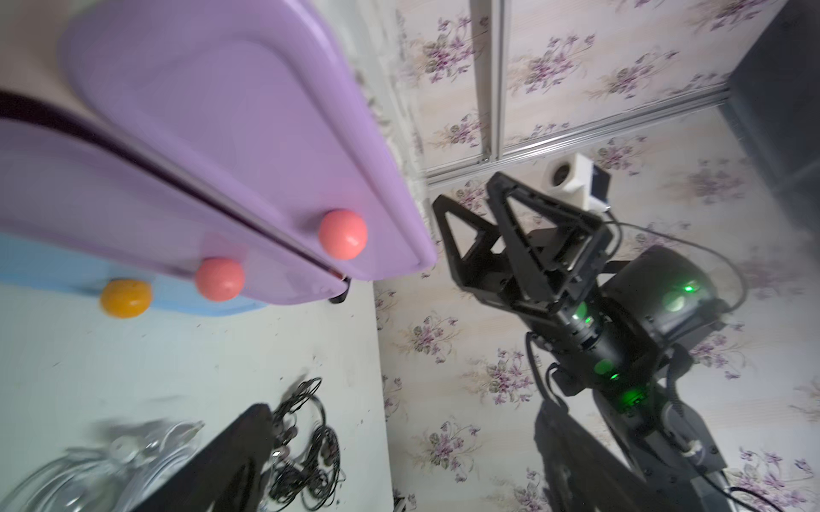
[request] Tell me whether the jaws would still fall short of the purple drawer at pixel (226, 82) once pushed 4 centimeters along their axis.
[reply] No.
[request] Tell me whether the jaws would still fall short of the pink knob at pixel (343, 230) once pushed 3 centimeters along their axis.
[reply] Yes.
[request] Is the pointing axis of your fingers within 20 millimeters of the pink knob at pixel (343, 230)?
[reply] No.
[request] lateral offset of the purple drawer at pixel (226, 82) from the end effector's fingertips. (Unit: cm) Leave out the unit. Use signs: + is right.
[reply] -4.5
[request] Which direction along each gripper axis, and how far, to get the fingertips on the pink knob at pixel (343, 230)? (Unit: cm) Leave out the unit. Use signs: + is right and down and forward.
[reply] -2.7, -3.9, 5.6
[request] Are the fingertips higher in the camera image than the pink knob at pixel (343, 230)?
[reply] No.
